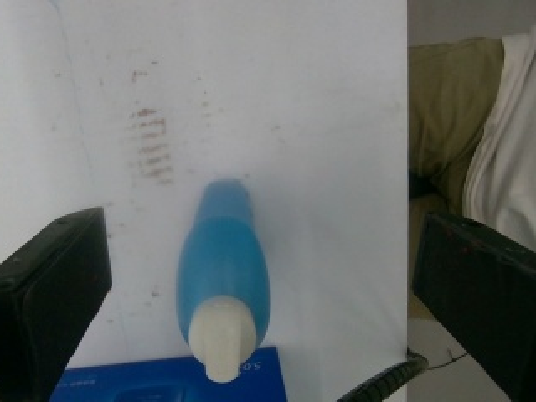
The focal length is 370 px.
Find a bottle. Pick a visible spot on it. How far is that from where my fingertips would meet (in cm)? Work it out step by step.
Where the fingertips would meet: pixel (255, 225), depth ≈ 11.4 cm
Bottle: pixel (223, 277), depth ≈ 19.5 cm
Ahead = object depth − fingertip depth = 19.5 − 11.4 = 8.1 cm
Right of the fingertips ≈ -1.0 cm
Down from the fingertips ≈ 3.3 cm
Total distance = √(ahead² + right² + down²) = √(8.1² + (-1.0)² + 3.3²) = 8.8 cm
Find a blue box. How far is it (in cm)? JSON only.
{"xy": [168, 381], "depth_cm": 36.0}
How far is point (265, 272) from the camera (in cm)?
21.2
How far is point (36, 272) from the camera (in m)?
0.067
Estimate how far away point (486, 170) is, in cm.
42.9
